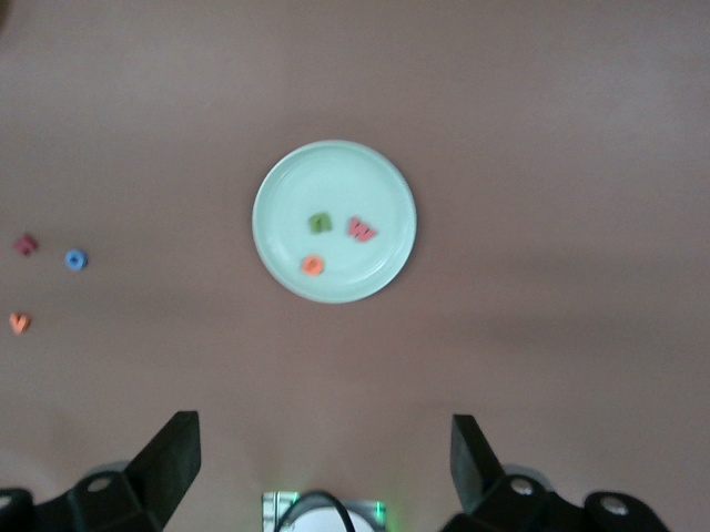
<question>depth from camera for the spot at pixel (241, 440)
Use centimeters. Don't use digits.</question>
<answer>sixty-five centimetres</answer>
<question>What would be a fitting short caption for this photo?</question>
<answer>Small colorful pieces on and beside a plate</answer>
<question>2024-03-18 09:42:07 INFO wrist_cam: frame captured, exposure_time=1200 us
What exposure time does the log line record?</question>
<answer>The log line records an exposure time of 1200 us.</answer>
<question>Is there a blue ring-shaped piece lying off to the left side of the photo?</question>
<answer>Yes, a small blue ring-shaped piece lies on the left.</answer>
<question>More than 27 centimetres between the camera and the green plate at (283, 178)? Reply YES or NO.</question>
<answer>YES</answer>
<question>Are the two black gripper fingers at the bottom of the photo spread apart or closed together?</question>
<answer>The gripper fingers are spread apart.</answer>
